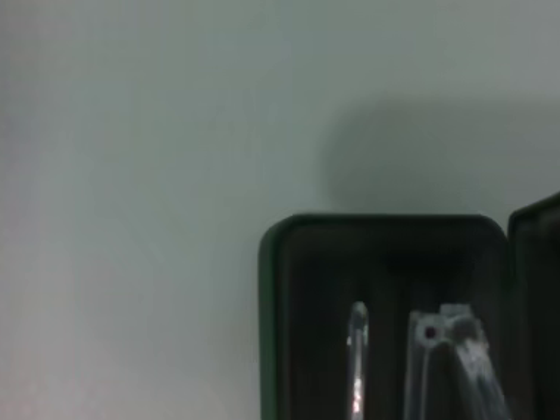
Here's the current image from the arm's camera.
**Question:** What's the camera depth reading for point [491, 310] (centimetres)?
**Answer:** 22.8

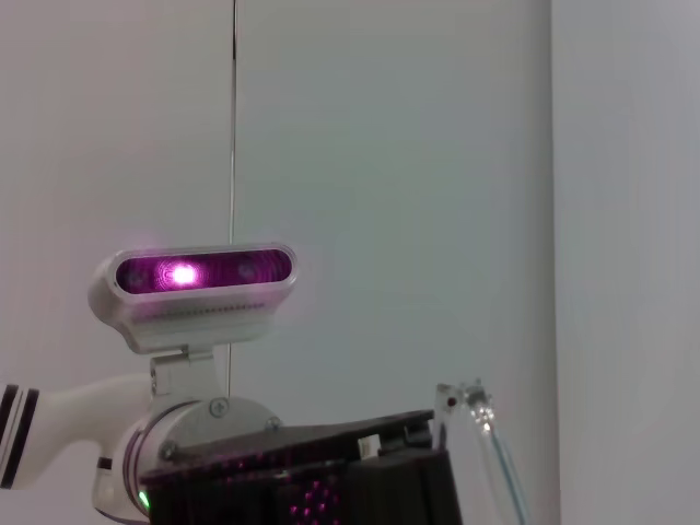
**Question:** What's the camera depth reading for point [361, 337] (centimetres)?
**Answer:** 70.9

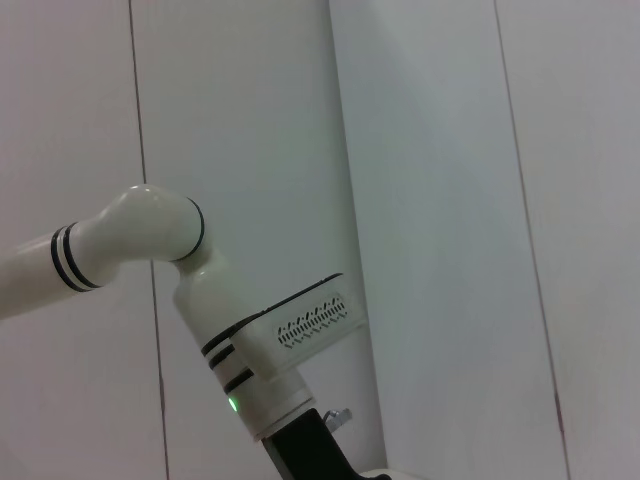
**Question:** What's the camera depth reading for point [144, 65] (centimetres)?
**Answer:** 94.1

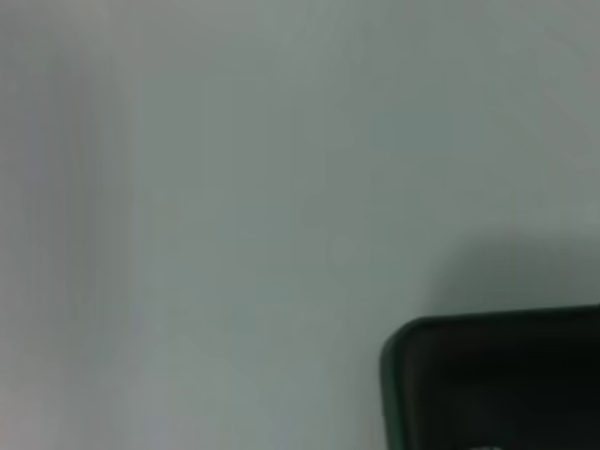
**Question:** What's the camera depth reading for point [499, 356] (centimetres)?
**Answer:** 23.9

